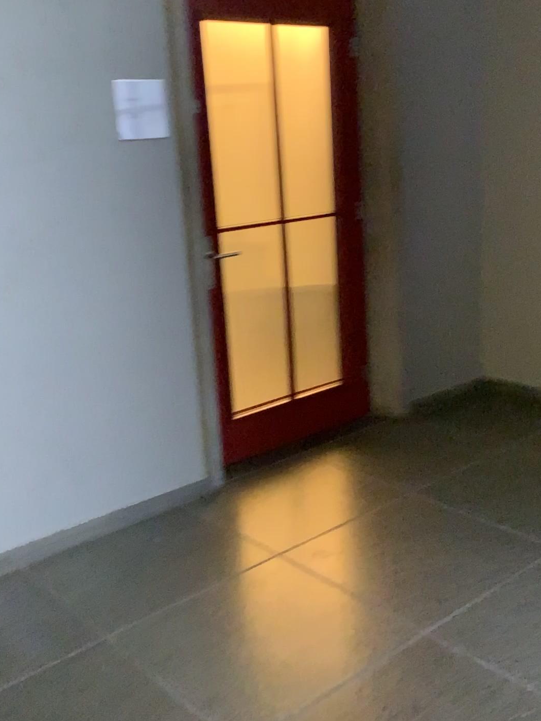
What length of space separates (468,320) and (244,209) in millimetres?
1628

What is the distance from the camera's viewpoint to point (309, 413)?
13.6 ft

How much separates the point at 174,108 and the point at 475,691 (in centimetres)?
229

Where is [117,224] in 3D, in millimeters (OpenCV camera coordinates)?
(-584, -518, 3090)

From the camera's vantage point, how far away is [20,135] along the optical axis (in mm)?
2790

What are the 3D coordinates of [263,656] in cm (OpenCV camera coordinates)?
(-2, 86, 239)

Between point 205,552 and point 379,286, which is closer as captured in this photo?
point 205,552

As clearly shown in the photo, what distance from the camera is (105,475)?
3233 mm

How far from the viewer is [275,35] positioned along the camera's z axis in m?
3.66

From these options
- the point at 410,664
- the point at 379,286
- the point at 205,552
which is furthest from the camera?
the point at 379,286

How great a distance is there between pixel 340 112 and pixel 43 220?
176 cm

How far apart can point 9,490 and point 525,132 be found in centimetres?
304

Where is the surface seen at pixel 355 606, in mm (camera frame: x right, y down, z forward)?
(273, 782, 2618)

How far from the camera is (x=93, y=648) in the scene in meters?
2.48

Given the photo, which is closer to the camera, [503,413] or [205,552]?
[205,552]

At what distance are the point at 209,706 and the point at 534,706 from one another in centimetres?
84

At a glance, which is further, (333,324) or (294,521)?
(333,324)

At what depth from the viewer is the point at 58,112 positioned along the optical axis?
287 cm

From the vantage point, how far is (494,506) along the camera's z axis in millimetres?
3254

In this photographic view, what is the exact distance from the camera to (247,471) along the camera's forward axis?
3.77 metres

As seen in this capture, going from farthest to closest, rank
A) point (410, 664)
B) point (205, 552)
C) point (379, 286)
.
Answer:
point (379, 286) → point (205, 552) → point (410, 664)

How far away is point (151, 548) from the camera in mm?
3087

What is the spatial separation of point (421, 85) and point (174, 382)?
2.06m
